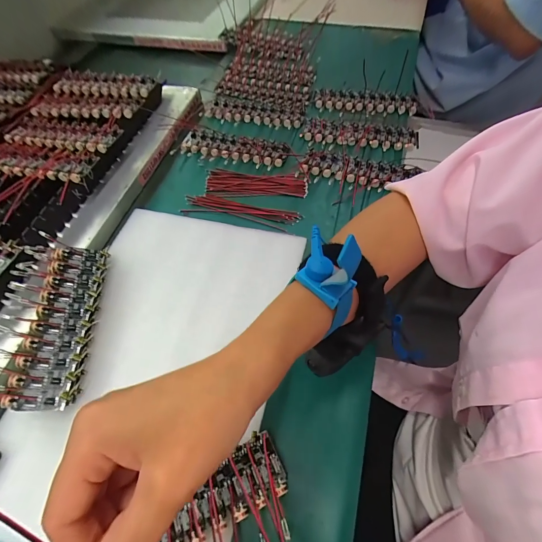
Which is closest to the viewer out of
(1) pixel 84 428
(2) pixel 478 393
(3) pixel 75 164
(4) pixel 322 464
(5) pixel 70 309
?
(1) pixel 84 428

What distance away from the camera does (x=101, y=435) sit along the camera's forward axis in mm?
120

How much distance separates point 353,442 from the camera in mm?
260

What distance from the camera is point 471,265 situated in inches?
9.51

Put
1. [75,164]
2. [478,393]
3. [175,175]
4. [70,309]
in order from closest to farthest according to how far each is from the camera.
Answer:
[478,393] < [70,309] < [75,164] < [175,175]

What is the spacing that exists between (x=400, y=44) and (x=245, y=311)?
2.141 ft

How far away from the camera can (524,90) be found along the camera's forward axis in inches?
32.00

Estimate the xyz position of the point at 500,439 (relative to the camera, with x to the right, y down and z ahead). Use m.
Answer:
(0.133, 0.097, 0.179)

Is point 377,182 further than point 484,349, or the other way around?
point 377,182

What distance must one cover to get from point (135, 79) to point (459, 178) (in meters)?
0.48

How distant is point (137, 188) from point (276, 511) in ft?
1.25

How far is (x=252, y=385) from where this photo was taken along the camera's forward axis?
0.457 ft

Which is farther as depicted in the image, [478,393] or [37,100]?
[37,100]

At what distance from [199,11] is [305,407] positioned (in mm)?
823

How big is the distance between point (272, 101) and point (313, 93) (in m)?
0.07

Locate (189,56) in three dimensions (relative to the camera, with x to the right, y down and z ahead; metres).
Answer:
(-0.166, -0.441, 0.637)

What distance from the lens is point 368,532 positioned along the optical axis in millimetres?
352

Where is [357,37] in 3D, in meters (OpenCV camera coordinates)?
(0.183, -0.493, 0.654)

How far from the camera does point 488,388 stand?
0.647 feet

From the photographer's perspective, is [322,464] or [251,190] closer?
[322,464]

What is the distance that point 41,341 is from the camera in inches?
10.84

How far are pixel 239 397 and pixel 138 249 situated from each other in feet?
0.88

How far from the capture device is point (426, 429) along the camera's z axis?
33.3 cm
